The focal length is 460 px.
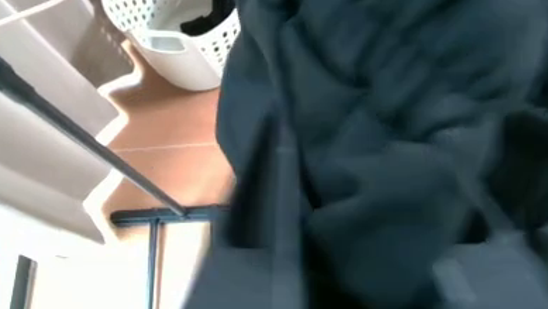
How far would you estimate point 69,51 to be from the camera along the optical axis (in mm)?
1127

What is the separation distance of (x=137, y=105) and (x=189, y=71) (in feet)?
0.934

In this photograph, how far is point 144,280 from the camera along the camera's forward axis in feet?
4.302

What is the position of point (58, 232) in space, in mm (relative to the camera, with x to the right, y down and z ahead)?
(-497, 177, 1100)

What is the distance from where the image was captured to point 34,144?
41.19 inches

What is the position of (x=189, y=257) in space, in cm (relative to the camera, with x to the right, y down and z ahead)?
(-23.3, 28.2, 130.2)

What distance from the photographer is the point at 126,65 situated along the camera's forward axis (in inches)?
54.42

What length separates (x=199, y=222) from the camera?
132.8cm

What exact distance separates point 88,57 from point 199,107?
1.208 ft

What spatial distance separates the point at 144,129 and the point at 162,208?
0.883 ft

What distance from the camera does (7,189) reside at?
0.972 m

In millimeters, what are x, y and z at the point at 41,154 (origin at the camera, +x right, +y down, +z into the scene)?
(-528, -2, 1076)

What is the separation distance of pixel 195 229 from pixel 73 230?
31.6 cm

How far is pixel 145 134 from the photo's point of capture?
4.739 ft

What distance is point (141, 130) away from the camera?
4.765 ft

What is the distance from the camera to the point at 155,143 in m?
1.431
